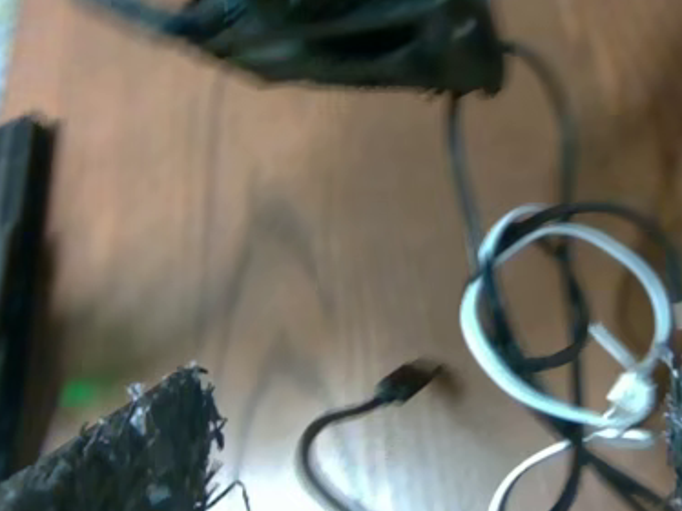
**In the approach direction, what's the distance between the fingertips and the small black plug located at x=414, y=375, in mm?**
165

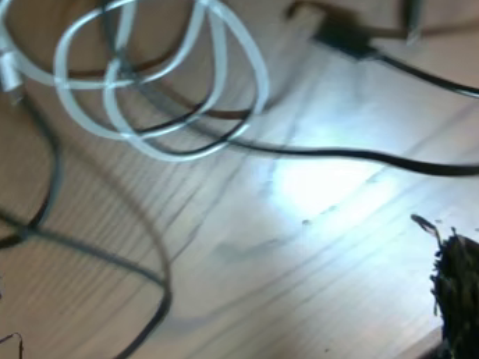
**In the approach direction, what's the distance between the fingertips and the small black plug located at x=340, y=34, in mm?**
153

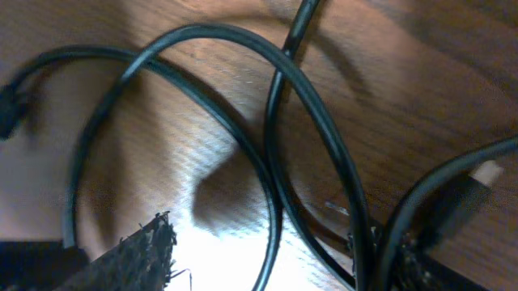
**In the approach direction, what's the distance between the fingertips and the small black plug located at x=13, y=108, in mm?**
45

